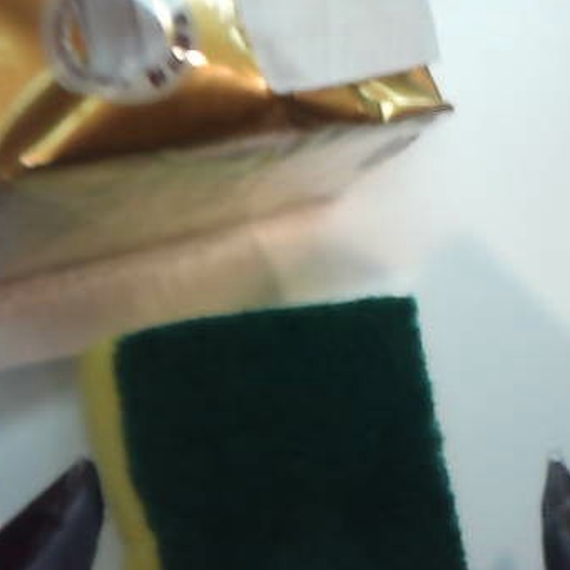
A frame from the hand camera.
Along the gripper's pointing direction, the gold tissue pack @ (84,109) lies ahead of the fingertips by 4.3 cm.
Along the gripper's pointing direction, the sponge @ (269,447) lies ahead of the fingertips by 4.0 cm.
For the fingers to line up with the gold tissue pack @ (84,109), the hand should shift 3.9 cm left.
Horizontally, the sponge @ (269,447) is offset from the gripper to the left.
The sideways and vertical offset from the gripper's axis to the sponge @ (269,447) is 1.5 cm left and 3.7 cm down.
